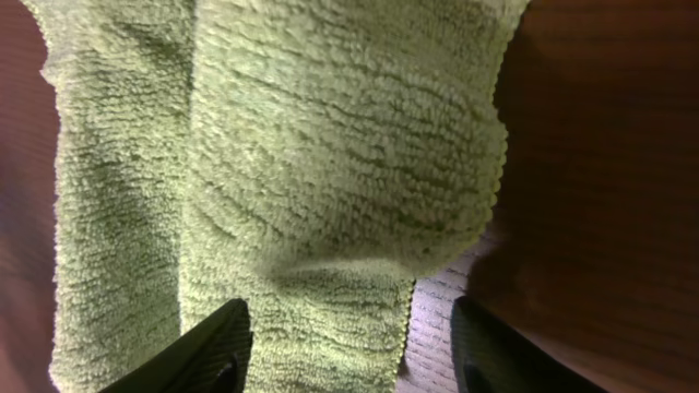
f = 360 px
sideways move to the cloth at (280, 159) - left 13 mm
